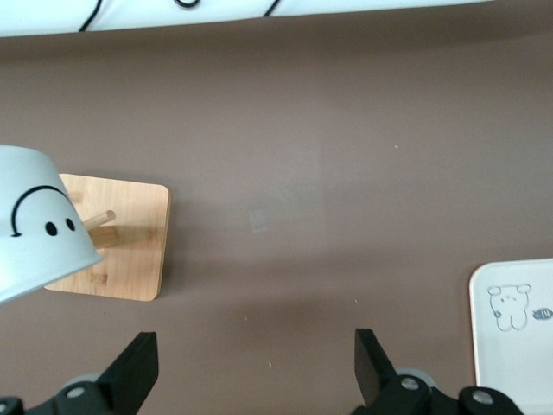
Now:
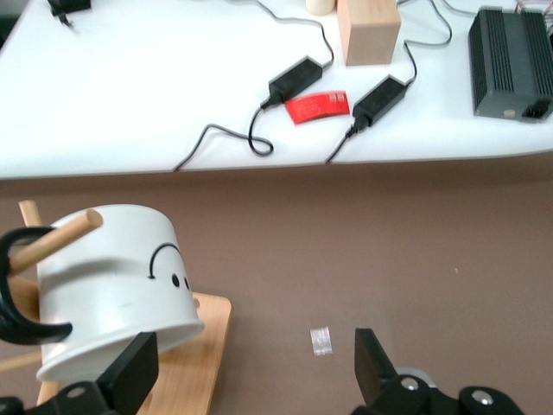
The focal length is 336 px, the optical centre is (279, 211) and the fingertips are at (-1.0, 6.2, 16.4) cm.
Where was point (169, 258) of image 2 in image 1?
[39, 204]
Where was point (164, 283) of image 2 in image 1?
[36, 236]
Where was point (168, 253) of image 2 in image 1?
[37, 199]
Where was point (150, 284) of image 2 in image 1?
[16, 242]
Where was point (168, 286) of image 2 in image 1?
[42, 238]
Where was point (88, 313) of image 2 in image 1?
out of view
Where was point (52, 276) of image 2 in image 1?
out of view
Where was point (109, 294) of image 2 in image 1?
out of view
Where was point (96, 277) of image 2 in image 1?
out of view
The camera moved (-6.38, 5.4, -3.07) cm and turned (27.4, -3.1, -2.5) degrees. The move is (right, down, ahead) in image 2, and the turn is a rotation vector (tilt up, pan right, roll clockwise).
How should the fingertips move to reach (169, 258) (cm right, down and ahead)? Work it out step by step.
In image 1: (39, 204)
Lens distortion: small
Corrected for the turn = (39, 204) rotated by (-27.4, 3.1, 2.5) degrees = (40, 362)
Disparity in x = 40 - 169 = -129 px
Pixels from centre = 40 - 279 = -239 px
Depth = (focal length * move right - pixels from centre * move ahead) / disparity = (336 * (-6.38) - (-239) * (-3.07)) / (-129) = (-2143.68 - 733.73) / (-129) = -2877.41 / (-129) = 22.3 cm
Right of the camera = (x - centre x) * depth / focal length = (169 - 279) * 22.3 / 336 = -7.3 cm
Down from the camera = (y - centre y) * depth / focal length = (258 - 211) * 22.3 / 336 = 3.1 cm
From the fingertips = (right, down, depth) - fingertips = (-7.3, 3.1, 22.3) - (-1.0, 6.2, 16.4) = (-6.3, -3.1, 5.9) cm
Between the fingers? no
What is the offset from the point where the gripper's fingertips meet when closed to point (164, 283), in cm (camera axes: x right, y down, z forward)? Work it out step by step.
In image 1: (36, 236)
Lens distortion: small
Corrected for the turn = (36, 236) rotated by (-27.4, 3.1, 2.5) degrees = (23, 400)
Disparity in x = 23 - 164 = -141 px
Pixels from centre = 23 - 279 = -256 px
Depth = (focal length * move right - pixels from centre * move ahead) / disparity = (336 * (-6.38) - (-256) * (-3.07)) / (-141) = (-2143.68 - 785.92) / (-141) = -2929.6 / (-141) = 20.8 cm
Right of the camera = (x - centre x) * depth / focal length = (164 - 279) * 20.8 / 336 = -7.1 cm
Down from the camera = (y - centre y) * depth / focal length = (283 - 211) * 20.8 / 336 = 4.5 cm
From the fingertips = (right, down, depth) - fingertips = (-7.1, 4.5, 20.8) - (-1.0, 6.2, 16.4) = (-6.1, -1.7, 4.4) cm
Between the fingers? no
